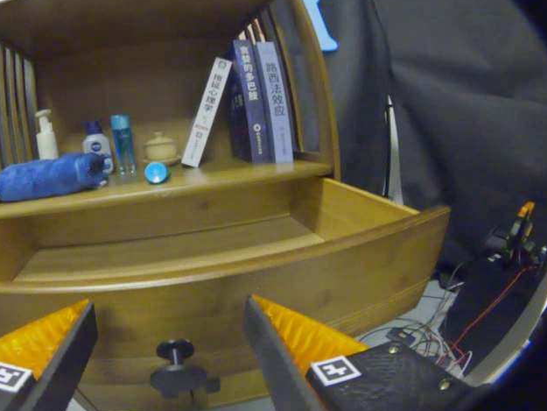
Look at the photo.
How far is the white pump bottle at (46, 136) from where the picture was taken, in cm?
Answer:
40.6 cm
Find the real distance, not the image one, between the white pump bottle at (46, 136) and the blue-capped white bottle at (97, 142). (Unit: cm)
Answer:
10.7 cm
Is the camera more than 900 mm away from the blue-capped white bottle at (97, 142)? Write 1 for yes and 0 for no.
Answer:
0
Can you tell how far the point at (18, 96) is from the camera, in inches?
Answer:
15.1 in
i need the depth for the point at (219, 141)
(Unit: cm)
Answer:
62.8 cm
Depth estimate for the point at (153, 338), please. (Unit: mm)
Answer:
144 mm
